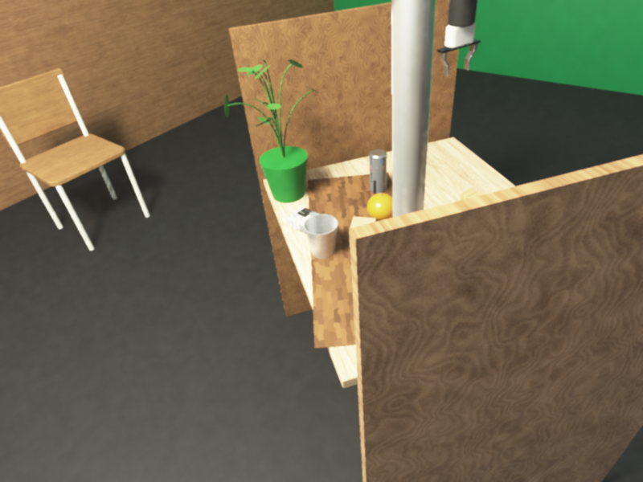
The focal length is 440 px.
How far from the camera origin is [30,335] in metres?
2.077

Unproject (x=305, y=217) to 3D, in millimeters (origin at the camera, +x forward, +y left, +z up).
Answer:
(1288, 48, 69)

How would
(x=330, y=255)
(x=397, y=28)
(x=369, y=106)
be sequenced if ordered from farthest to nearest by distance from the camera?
(x=369, y=106), (x=330, y=255), (x=397, y=28)

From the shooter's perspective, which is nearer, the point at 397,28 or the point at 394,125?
the point at 397,28

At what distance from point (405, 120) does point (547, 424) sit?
0.711 metres

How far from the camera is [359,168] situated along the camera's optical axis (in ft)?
5.047

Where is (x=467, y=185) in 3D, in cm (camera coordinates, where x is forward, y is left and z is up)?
(139.8, -45.9, 17.3)

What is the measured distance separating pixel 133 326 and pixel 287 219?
1184mm

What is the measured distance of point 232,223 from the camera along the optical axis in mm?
2641

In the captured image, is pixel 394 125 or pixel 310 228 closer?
pixel 394 125

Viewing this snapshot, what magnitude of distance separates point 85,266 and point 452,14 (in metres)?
2.217

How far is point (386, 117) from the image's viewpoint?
62.25 inches

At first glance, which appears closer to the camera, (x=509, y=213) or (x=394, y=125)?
(x=509, y=213)

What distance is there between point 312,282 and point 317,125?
644mm

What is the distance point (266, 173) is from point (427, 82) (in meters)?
0.725

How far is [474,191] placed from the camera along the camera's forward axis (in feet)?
4.237

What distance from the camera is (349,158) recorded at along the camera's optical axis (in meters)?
1.637

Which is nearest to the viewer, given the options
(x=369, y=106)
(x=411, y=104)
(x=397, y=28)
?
(x=397, y=28)

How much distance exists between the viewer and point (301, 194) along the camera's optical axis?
1408 millimetres

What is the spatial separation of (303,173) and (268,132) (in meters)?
0.236

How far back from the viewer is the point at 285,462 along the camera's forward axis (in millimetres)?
1523

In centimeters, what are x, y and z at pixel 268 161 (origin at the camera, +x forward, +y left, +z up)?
(134.9, 16.2, 24.0)

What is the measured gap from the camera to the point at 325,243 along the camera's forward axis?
1139mm
